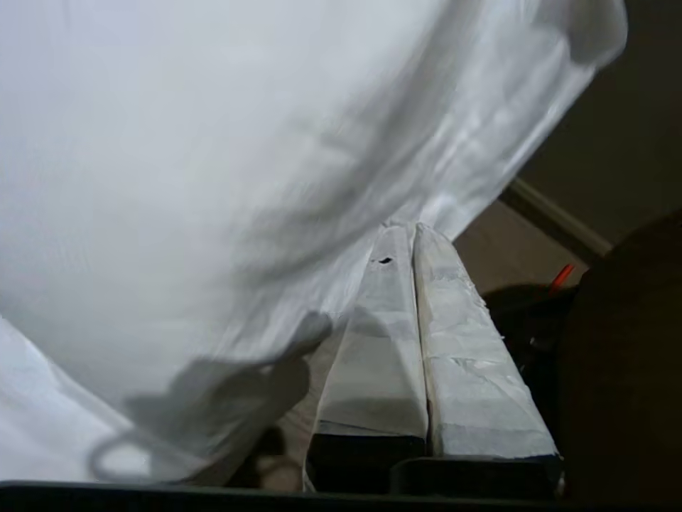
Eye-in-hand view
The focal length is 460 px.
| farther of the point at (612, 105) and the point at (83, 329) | The point at (612, 105) |
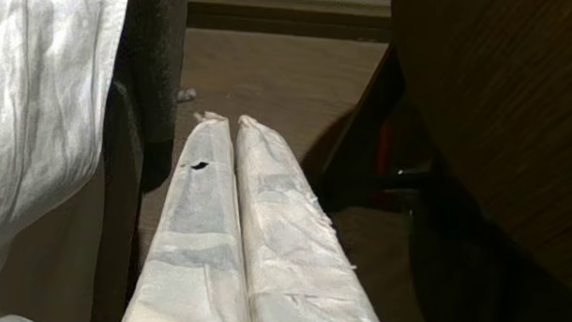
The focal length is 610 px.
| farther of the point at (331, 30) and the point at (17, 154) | The point at (331, 30) |
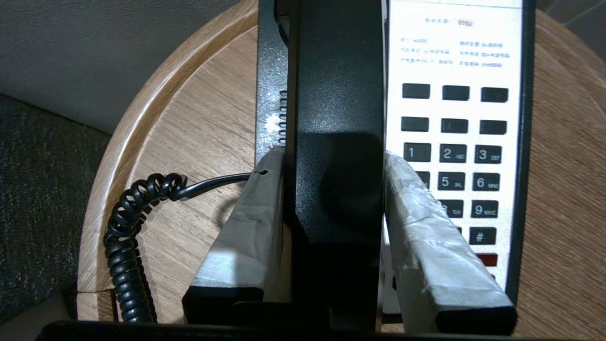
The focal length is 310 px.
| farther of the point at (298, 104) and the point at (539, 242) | The point at (539, 242) |
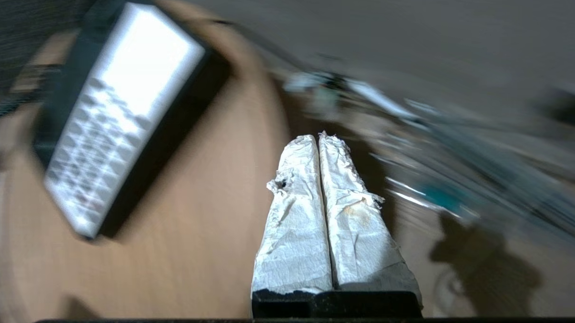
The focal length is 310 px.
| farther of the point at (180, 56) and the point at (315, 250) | The point at (180, 56) |
